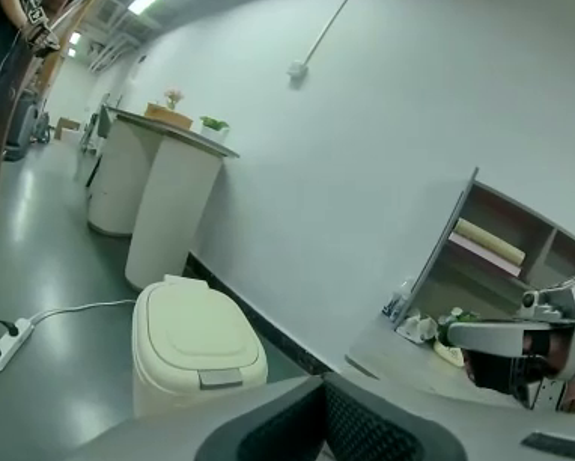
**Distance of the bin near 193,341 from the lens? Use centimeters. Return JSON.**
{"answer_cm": 32.6}

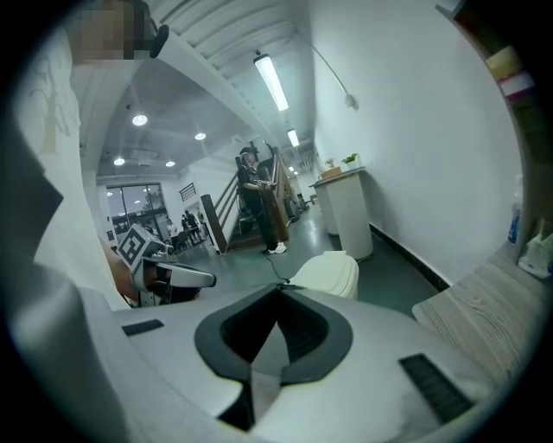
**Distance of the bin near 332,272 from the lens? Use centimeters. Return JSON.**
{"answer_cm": 40.8}

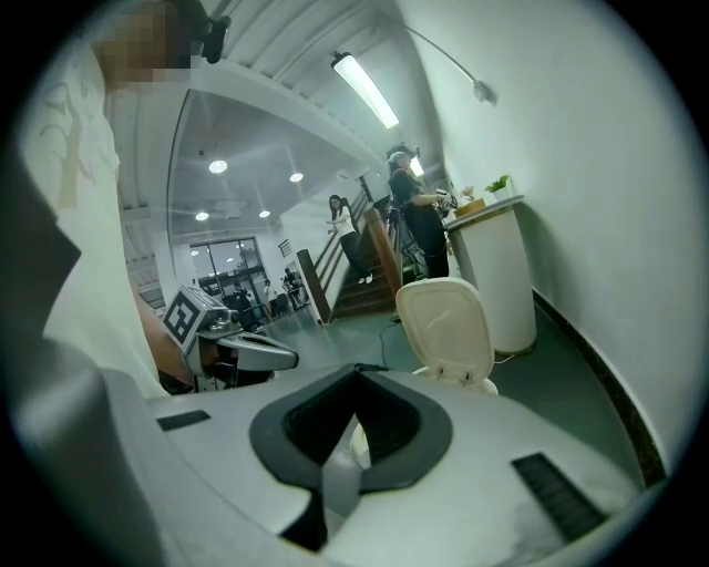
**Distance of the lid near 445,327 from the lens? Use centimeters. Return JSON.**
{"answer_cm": 29.8}

